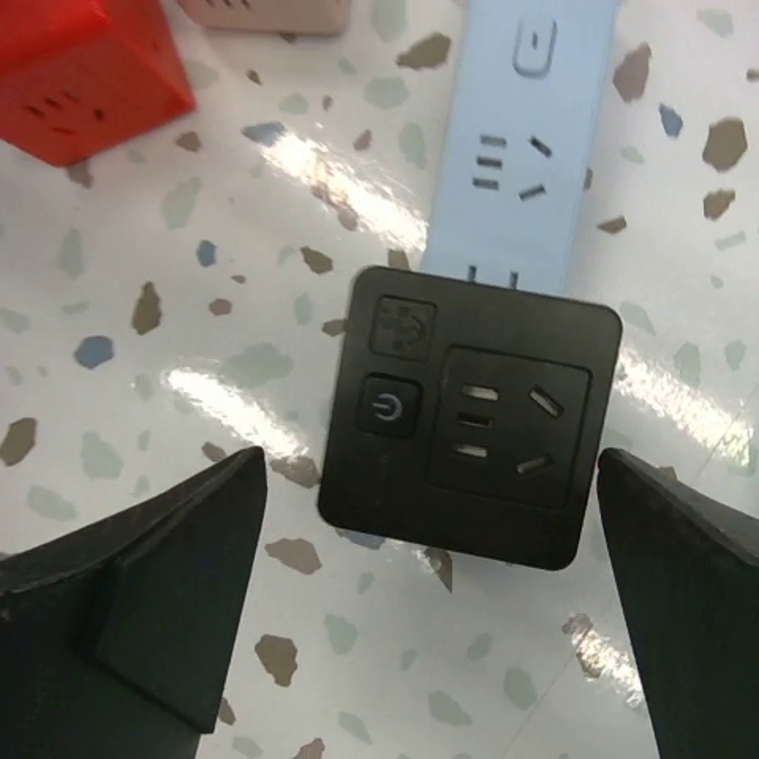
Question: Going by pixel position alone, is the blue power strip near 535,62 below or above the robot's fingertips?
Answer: above

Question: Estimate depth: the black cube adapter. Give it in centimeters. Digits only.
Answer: 15.7

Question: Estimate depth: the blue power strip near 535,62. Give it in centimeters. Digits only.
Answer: 17.7

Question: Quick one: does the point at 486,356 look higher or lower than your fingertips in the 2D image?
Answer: higher

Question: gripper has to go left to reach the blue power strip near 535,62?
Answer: no

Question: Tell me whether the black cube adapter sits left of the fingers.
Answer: no

